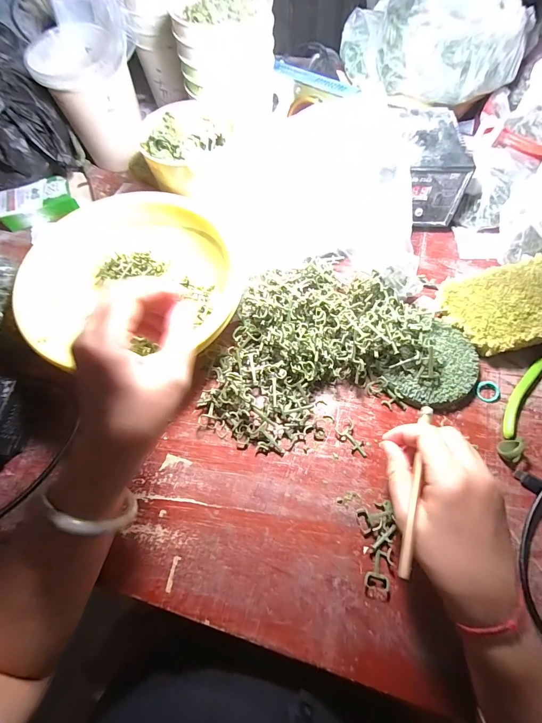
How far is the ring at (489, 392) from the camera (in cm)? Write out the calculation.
Opposite edges: (475, 392), (500, 392)
True span ≈ 2.7 cm
Span in the image = 500 − 475 = 25 px
Focal length ≈ 320 px
Depth = focal length × true span / span in the image = 320 × 2.7 / 25 = 34.6 cm
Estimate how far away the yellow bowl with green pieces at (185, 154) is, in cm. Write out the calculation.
Opposite edges: (214, 110), (160, 189)
True span ≈ 11.4 cm
Span in the image = √((214 − 160)² + (189 − 110)²) = 96 px
Depth = focal length × true span / span in the image = 320 × 11.4 / 96 = 38.0 cm
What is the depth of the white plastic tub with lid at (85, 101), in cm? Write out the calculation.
Opposite edges: (34, 41), (126, 170)
True span ≈ 23.3 cm
Span in the image = √((126 − 34)² + (170 − 41)²) = 158 px
Depth = focal length × true span / span in the image = 320 × 23.3 / 158 = 47.2 cm
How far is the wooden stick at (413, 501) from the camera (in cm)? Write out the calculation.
Opposite edges: (426, 406), (402, 579)
True span ≈ 13.6 cm
Span in the image = √((426 − 402)² + (579 − 406)²) = 175 px
Depth = focal length × true span / span in the image = 320 × 13.6 / 175 = 24.9 cm
